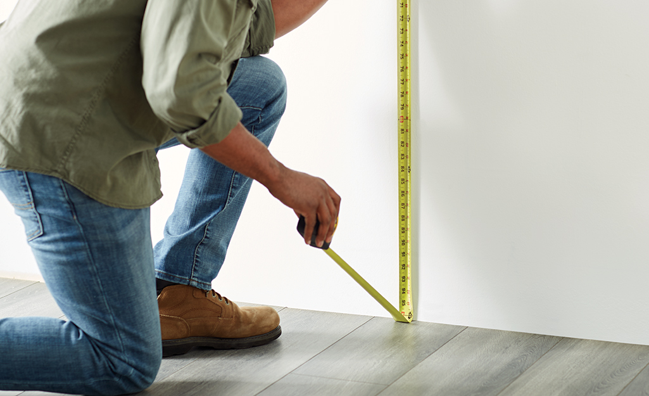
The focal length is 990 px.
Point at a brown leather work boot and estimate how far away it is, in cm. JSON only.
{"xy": [211, 320], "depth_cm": 191.5}
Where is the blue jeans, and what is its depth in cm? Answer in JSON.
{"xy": [218, 185], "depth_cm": 191.9}
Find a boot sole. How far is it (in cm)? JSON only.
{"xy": [216, 343], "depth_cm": 192.9}
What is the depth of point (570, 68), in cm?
187.1
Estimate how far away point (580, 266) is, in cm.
191.2
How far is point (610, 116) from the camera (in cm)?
185.2
